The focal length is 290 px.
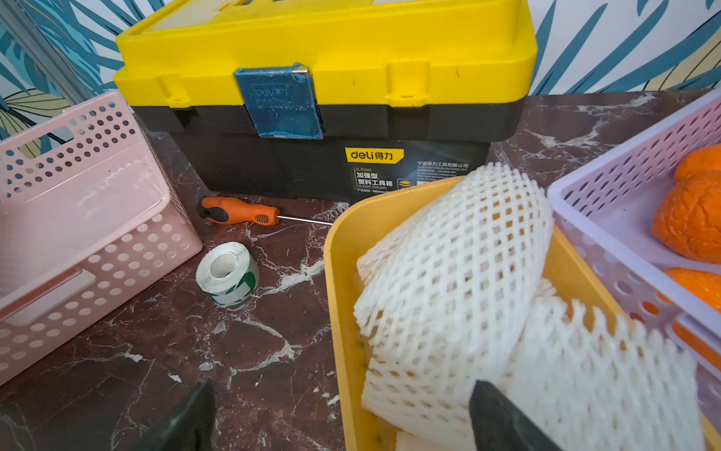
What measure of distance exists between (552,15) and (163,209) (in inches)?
19.55

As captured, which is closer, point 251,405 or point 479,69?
point 479,69

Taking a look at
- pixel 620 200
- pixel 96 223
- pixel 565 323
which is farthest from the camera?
pixel 96 223

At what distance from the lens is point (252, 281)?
284mm

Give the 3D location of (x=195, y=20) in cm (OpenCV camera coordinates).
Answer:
(-14.7, -16.9, 25.3)

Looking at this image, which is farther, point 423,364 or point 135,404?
point 135,404

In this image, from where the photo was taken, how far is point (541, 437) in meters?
0.07

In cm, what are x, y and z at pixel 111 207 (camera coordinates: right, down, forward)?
(-35.2, -2.3, 39.3)

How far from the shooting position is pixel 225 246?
0.29m

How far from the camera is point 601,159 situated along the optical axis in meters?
0.23

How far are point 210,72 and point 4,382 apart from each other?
33.9cm

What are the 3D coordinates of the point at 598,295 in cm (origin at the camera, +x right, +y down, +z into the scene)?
(13.8, 3.8, 18.2)

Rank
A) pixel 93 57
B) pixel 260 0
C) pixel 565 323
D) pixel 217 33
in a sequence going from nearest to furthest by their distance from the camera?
pixel 565 323
pixel 217 33
pixel 260 0
pixel 93 57

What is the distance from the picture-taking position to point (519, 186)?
194 millimetres

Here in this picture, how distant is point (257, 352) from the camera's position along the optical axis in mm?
251

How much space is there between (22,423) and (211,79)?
32.2cm

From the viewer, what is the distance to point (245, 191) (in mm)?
365

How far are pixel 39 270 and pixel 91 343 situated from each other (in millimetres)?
158

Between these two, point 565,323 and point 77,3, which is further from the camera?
point 77,3

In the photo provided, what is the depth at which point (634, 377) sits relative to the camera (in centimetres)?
12.7

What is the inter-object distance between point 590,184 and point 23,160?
705mm

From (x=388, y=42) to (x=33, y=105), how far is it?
2.431 feet

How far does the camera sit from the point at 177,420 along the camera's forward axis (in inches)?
2.83
